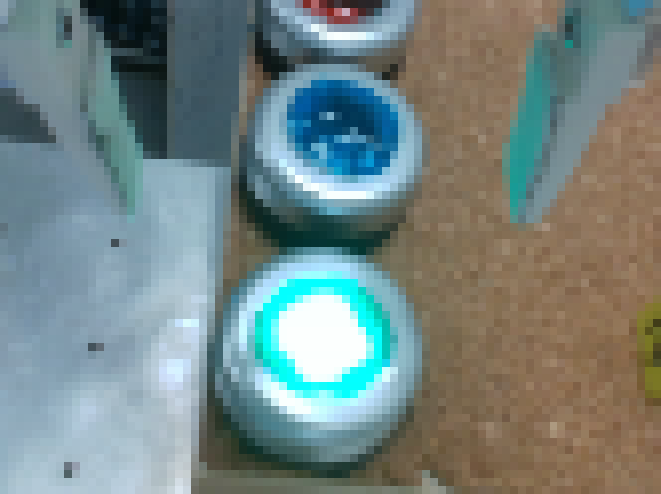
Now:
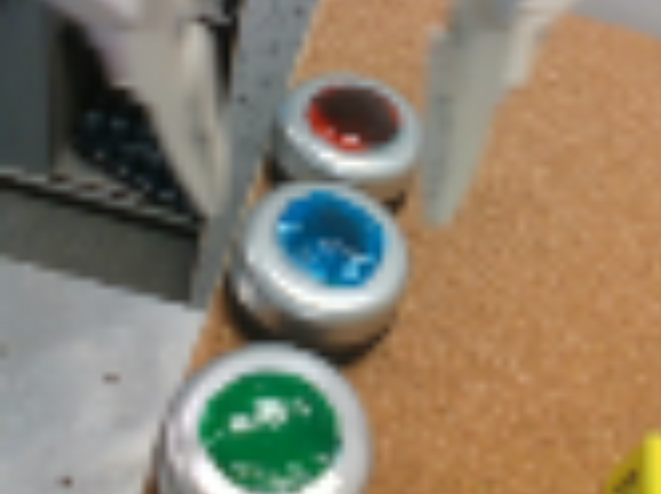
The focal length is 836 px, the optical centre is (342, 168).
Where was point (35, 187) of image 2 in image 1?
out of view
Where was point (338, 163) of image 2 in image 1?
[334, 39]
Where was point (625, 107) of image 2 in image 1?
out of view
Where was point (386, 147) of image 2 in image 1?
[380, 13]
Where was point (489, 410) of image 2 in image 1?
[519, 267]
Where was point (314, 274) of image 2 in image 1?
[332, 168]
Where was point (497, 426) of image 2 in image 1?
[529, 281]
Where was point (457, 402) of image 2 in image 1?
[487, 265]
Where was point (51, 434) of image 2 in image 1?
[67, 308]
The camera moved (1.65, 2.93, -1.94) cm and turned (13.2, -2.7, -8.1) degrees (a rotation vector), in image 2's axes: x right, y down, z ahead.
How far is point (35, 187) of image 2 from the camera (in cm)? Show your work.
Same point in image 1: out of view, so can't triangulate
Depth by eye ≈ 199.2 cm
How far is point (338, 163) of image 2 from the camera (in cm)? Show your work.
Same point in image 1: (334, 39)
Lens distortion: small
Without the rotation = (334, 39) rotated by (-13.2, 2.7, 8.1) degrees = (378, 235)
Parallax in y = 235 − 163 = 72 px
Pixels from centre = 235 − 168 = 67 px
Depth = (focal length × move down − pixels from centre × move ahead) ÷ parallax = (836 × 2.93 − 67 × (-1.94)) ÷ 72 = (2449.48 − (-129.98)) ÷ 72 = 2579.46 ÷ 72 = 35.8 cm
